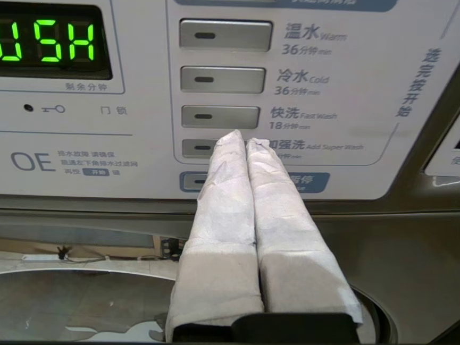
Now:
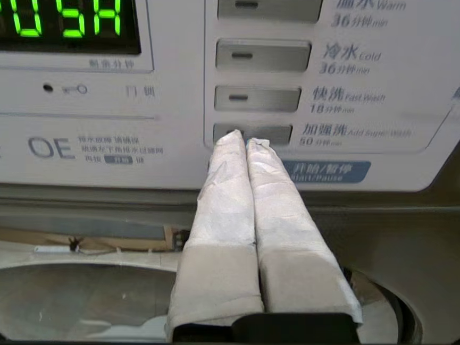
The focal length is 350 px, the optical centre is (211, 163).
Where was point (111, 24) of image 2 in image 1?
[85, 52]
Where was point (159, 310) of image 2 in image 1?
[147, 316]
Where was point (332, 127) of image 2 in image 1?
[291, 142]
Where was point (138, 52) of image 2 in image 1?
[110, 76]
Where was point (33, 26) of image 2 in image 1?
[13, 53]
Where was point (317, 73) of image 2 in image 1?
[273, 94]
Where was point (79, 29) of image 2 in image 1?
[56, 56]
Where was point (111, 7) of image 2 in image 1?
[85, 37]
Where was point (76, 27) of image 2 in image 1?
[53, 54]
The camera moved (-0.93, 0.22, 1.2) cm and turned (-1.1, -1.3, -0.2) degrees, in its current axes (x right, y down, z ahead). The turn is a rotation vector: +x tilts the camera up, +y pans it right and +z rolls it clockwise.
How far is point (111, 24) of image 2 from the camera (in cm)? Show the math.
Same point in image 1: (85, 52)
Lens distortion: small
Corrected for the turn = (85, 52) rotated by (1.1, 1.3, 0.2) degrees = (94, 45)
Disparity in y = 45 - 24 = 21 px
Pixels from centre = 45 - 163 = -118 px
Depth = (focal length * move down - pixels from centre * move ahead) / disparity = (350 * 0.22 - (-118) * 1.2) / 21 = (77 - (-141.6)) / 21 = 218.6 / 21 = 10.4 cm
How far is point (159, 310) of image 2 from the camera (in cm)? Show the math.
Same point in image 1: (147, 316)
Lens distortion: small
Corrected for the turn = (147, 316) rotated by (1.1, 1.3, 0.2) degrees = (155, 307)
Disparity in x = 155 - 159 = -4 px, too small to triangulate
Estimated depth: about 31.9 cm
